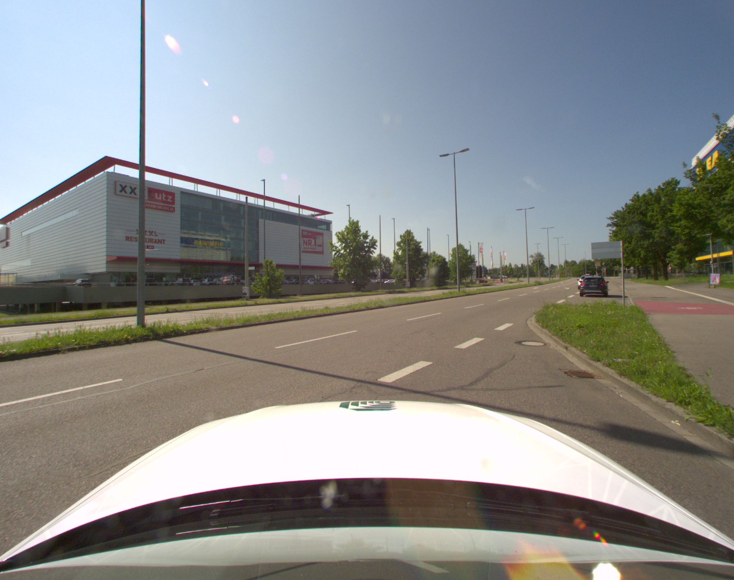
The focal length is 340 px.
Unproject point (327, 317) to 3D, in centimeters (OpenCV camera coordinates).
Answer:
(-165, 109, 1394)

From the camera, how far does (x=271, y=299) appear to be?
3445 centimetres

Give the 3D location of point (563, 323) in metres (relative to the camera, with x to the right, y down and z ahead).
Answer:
(5.58, 0.93, 9.85)

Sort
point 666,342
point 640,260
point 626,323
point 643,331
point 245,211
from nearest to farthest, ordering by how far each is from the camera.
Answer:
point 666,342 < point 643,331 < point 626,323 < point 245,211 < point 640,260

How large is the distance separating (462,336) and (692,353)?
172 inches

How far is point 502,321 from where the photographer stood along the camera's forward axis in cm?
1189

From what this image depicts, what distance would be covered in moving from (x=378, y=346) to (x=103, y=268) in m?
84.8

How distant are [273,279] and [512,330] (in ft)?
97.3

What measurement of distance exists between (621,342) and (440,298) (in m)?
16.6

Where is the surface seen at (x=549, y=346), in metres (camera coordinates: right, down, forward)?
(4.09, 1.23, 7.75)

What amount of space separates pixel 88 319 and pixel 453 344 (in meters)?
20.6

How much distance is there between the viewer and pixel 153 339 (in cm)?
897

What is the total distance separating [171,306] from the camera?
26.8 metres

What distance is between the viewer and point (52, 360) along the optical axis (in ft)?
22.9

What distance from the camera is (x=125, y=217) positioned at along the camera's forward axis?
7390 cm

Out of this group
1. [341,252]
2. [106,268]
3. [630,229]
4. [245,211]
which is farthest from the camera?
[106,268]

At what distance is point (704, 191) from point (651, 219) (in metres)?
32.0

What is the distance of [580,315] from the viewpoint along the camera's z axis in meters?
10.6

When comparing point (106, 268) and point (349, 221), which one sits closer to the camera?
point (349, 221)

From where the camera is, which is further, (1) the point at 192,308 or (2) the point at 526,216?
(2) the point at 526,216

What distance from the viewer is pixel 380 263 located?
51.2 meters

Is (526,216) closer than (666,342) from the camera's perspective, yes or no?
No

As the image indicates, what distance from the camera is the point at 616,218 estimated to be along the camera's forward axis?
2203 inches
